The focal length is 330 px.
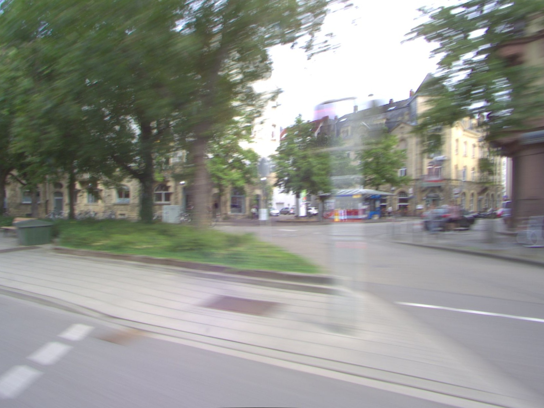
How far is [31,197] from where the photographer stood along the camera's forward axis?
38.4m

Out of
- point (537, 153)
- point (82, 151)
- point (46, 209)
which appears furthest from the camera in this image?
point (46, 209)

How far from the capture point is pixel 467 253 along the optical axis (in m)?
11.0

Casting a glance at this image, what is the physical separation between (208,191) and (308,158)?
22214 mm

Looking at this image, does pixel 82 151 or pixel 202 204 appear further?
pixel 82 151

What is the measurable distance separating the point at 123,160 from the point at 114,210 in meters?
25.8

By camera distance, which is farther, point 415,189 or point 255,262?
point 415,189

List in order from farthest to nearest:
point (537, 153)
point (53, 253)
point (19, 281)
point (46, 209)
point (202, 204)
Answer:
point (46, 209) → point (537, 153) → point (53, 253) → point (202, 204) → point (19, 281)

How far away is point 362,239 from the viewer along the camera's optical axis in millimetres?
15350

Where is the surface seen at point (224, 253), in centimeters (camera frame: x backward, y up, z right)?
(-744, -106, -107)

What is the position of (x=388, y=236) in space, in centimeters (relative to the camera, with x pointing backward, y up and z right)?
(-1693, -158, 578)

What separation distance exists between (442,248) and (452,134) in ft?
145

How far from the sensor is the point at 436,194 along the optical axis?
49706mm

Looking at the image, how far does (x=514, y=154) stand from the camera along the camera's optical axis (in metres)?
16.4

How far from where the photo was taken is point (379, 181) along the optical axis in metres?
39.0

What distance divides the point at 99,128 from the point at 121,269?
617cm

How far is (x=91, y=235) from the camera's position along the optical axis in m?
9.64

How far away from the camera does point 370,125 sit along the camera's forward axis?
3.80 m

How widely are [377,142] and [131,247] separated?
23.3 ft

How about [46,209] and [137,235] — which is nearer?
[137,235]

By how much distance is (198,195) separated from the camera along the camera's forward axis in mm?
8867

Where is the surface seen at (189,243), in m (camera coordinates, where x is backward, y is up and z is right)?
(-7.84, -0.90, -1.97)

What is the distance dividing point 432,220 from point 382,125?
15.6 meters
